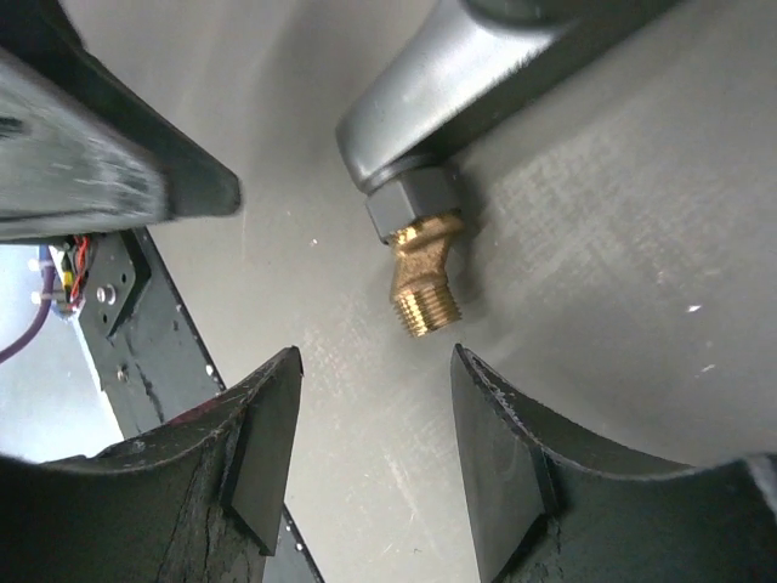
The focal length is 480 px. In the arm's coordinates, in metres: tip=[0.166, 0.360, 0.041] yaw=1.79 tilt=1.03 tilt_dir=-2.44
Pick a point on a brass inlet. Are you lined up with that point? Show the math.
Brass inlet: pixel (421, 298)
Spot straight below the gripper: (429, 350)
Error right in the image ≈ 0.013 m
Error up in the image ≈ 0.020 m
Image right, in the arm's axes = (cos(yaw), sin(yaw)) = (cos(1.79), sin(1.79)) = (-0.217, 0.976)
Image up, in the arm's axes = (-sin(yaw), cos(yaw)) = (-0.976, -0.217)
Move = error right * image right + error up * image up = 0.013 * (-0.217, 0.976) + 0.020 * (-0.976, -0.217) = (-0.022, 0.008) m
Goal = tip + move = (0.166, 0.360) + (-0.022, 0.008) = (0.144, 0.368) m
Distance to move = sqrt((-0.022)^2 + 0.008^2) = 0.023 m
Lined up (within 0.02 m)? 0.023 >= 0.02, so no
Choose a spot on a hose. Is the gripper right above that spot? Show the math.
Hose: pixel (44, 255)
Spot straight below the gripper: (429, 350)
Error right in the image ≈ -0.379 m
Error up in the image ≈ 0.049 m
Image right, in the arm's axes = (cos(yaw), sin(yaw)) = (cos(1.79), sin(1.79)) = (-0.217, 0.976)
Image up, in the arm's axes = (-sin(yaw), cos(yaw)) = (-0.976, -0.217)
Move = error right * image right + error up * image up = -0.379 * (-0.217, 0.976) + 0.049 * (-0.976, -0.217) = (0.034, -0.381) m
Goal = tip + move = (0.166, 0.360) + (0.034, -0.381) = (0.200, -0.021) m
Distance to move = sqrt(0.034^2 + (-0.381)^2) = 0.383 m
Lined up (within 0.02 m)? 0.383 >= 0.02, so no
